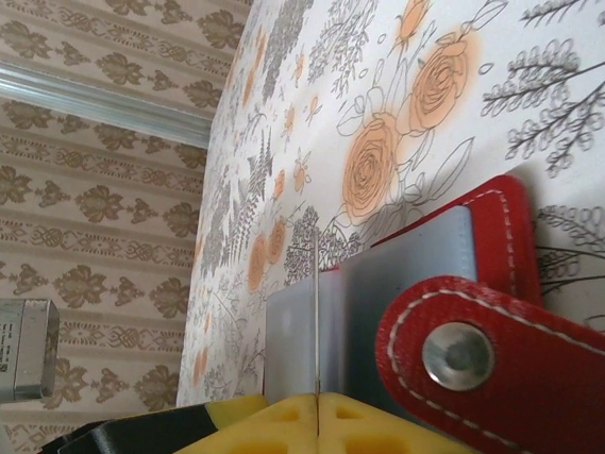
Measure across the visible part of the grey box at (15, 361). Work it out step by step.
True span ≈ 4.1 cm
Edges: (12, 401), (20, 299)
Apparent span = √((20 - 12)² + (401 - 299)²) = 102 px
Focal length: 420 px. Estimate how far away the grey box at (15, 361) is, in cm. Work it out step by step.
Distance = focal length · true span / apparent span = 420 · 4.1 / 102 = 16.9 cm
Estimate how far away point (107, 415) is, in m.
0.59
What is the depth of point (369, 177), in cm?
15.6
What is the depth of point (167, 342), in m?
0.65
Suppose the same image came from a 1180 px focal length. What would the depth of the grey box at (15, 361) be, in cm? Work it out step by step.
Distance = focal length · true span / apparent span = 1180 · 4.1 / 102 = 47.4 cm
